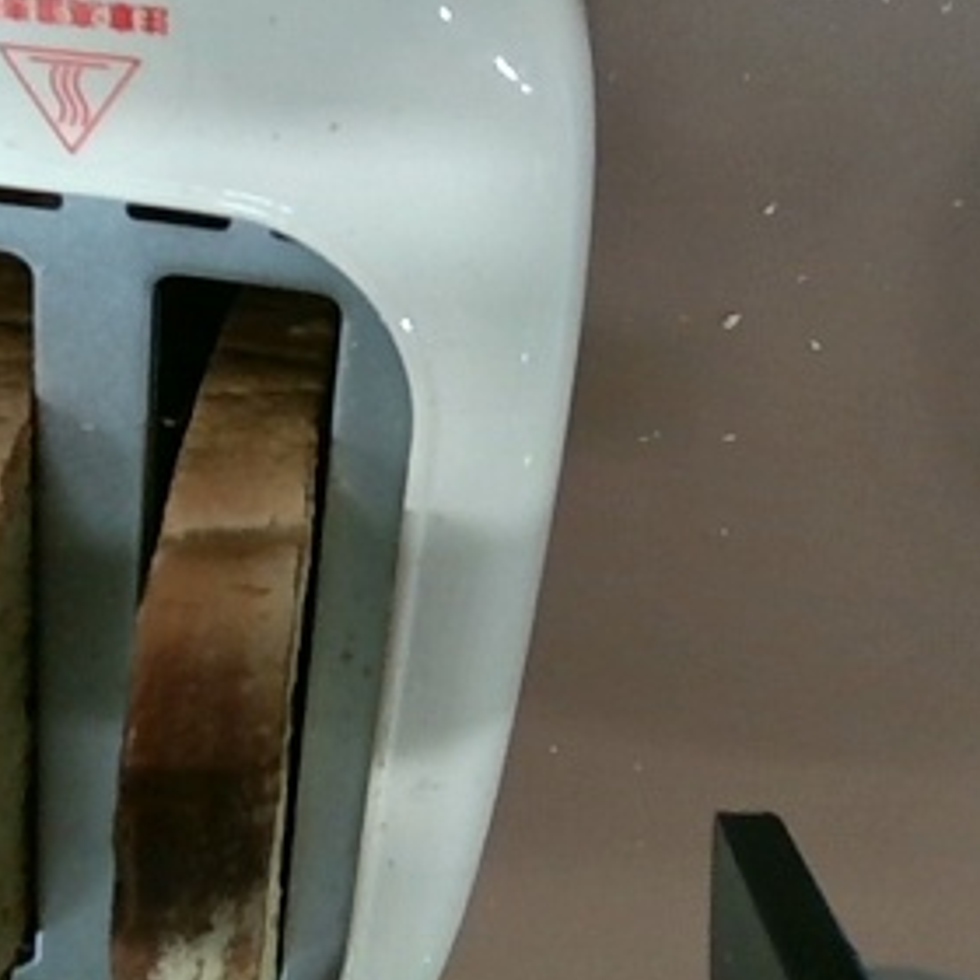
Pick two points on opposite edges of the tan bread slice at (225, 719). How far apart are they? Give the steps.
Physical size ≈ 1.8 cm
Endpoints: (129, 710), (290, 725)
Size in pixels = √((290 - 129)² + (725 - 710)²) = 162 px
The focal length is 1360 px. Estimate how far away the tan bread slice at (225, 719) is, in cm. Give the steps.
Depth = focal length × physical size / size in pixels = 1360 × 1.8 / 162 = 15.1 cm
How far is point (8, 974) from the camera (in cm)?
21.9
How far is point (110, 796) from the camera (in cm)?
21.3
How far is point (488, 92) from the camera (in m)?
0.164
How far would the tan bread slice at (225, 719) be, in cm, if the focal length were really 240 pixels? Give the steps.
Depth = focal length × physical size / size in pixels = 240 × 1.8 / 162 = 2.7 cm
